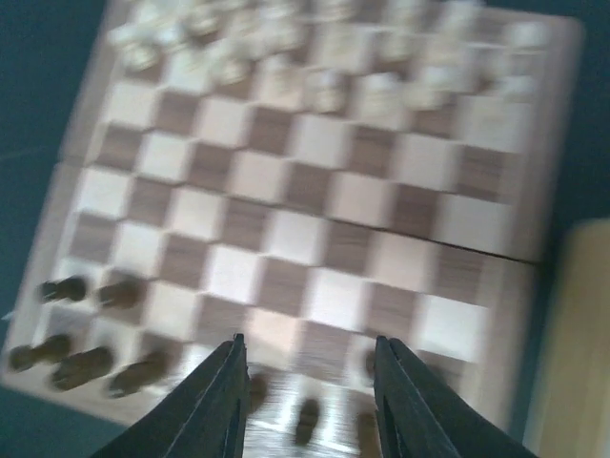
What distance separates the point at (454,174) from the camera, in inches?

8.2 in.

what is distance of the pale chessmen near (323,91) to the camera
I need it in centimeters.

20.3 cm.

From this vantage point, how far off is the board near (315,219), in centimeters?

21.4 cm.

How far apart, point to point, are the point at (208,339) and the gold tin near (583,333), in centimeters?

20.4 cm.

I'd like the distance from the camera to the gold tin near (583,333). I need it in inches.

7.7 in.

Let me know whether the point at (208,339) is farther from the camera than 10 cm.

Yes.

